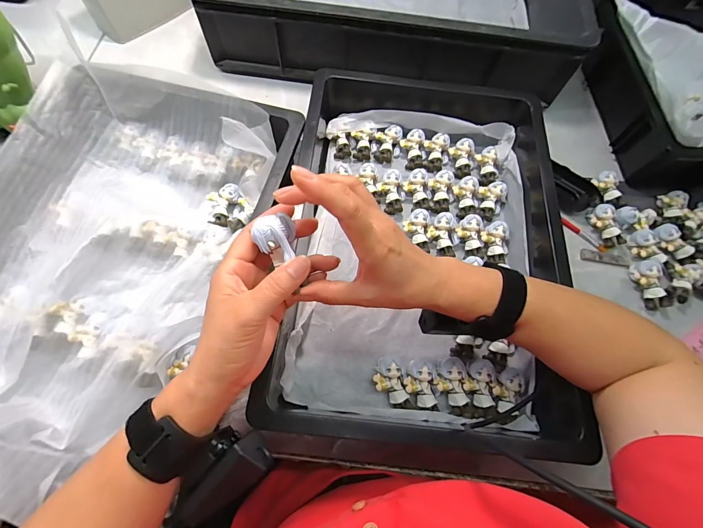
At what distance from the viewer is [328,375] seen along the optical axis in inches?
14.81

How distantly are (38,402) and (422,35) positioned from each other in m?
0.638

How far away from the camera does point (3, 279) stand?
358mm

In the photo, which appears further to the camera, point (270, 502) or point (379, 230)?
point (270, 502)

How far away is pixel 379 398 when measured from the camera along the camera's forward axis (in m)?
0.370

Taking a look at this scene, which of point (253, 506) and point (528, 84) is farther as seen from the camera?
point (528, 84)

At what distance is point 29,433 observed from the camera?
0.287 meters

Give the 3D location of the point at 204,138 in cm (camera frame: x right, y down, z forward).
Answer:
(-19.4, -16.5, 43.2)

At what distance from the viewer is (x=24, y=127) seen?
1.181 feet

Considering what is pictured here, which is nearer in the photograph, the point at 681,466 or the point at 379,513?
the point at 681,466

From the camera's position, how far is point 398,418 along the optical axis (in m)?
0.338

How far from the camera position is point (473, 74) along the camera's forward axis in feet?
1.701

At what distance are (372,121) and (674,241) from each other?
0.429 metres

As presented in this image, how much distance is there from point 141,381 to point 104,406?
0.036m

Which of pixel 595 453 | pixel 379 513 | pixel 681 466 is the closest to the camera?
pixel 681 466

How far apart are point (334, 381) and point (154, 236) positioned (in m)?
0.276

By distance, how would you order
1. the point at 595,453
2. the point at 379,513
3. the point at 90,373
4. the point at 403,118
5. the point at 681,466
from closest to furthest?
1. the point at 681,466
2. the point at 379,513
3. the point at 595,453
4. the point at 90,373
5. the point at 403,118

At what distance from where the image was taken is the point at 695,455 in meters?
0.192

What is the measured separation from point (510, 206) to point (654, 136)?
0.201 meters

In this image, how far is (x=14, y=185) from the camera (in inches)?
14.08

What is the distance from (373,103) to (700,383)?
1.637 ft

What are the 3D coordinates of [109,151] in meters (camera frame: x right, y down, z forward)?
(-0.320, -0.149, 0.434)

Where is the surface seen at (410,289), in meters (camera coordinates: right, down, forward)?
(0.047, 0.020, 0.262)
